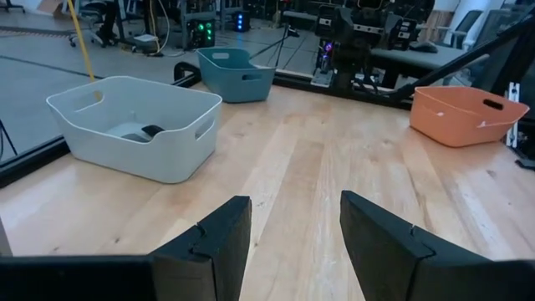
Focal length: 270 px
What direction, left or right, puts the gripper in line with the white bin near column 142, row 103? left
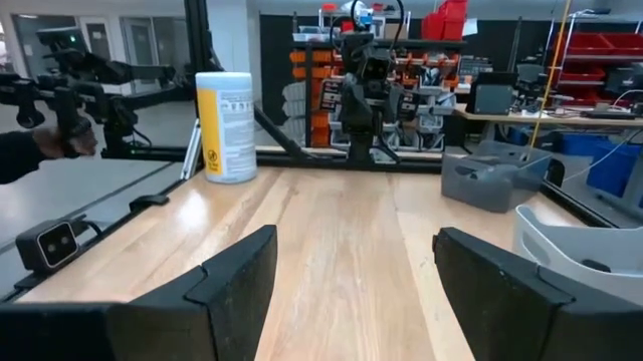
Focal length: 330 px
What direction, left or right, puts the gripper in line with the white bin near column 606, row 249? right
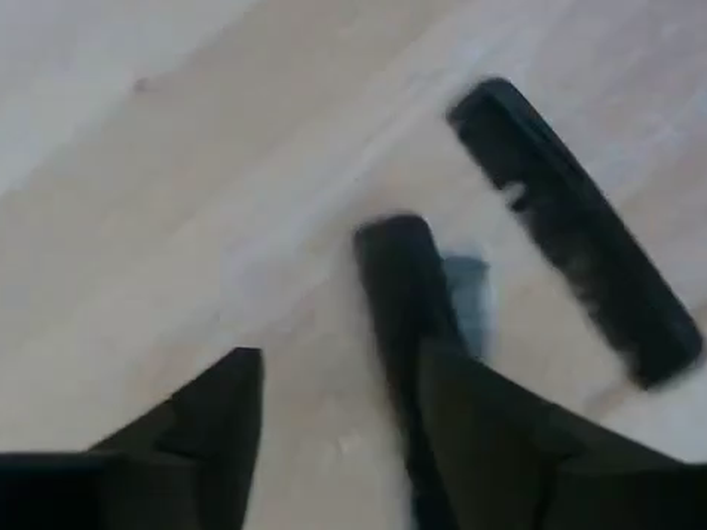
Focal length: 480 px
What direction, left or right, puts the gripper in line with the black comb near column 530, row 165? right
